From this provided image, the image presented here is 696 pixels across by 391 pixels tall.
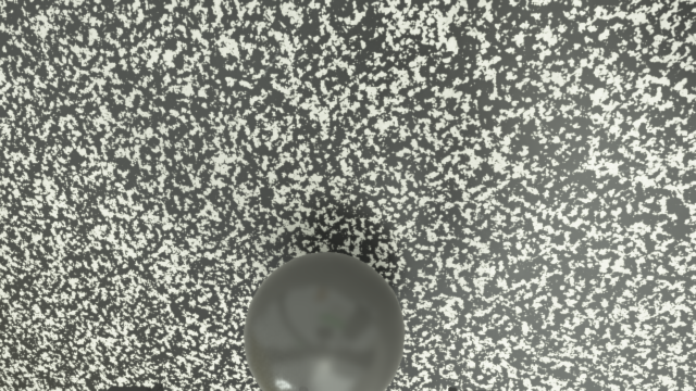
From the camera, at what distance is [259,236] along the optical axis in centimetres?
14.7

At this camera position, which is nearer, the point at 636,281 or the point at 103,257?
the point at 636,281

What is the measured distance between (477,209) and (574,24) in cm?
5.1

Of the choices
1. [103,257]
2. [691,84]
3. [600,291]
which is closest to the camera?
[691,84]

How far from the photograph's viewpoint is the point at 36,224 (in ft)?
0.529

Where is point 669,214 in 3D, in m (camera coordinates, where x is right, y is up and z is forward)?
(0.082, -0.005, 0.122)

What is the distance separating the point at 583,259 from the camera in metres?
0.131

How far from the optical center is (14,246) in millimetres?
166

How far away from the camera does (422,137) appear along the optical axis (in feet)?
0.416

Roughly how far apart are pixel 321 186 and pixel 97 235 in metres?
0.080

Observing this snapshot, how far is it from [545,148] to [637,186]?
0.025m

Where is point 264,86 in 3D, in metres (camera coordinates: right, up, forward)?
(-0.023, 0.030, 0.130)

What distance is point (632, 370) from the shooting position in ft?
0.460

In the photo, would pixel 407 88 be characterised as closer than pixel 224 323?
Yes

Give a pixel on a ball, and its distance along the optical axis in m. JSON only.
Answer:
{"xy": [324, 327], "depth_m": 0.108}

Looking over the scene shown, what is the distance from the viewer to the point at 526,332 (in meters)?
0.142

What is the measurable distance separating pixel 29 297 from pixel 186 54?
0.369 ft

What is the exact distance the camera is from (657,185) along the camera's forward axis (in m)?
0.120
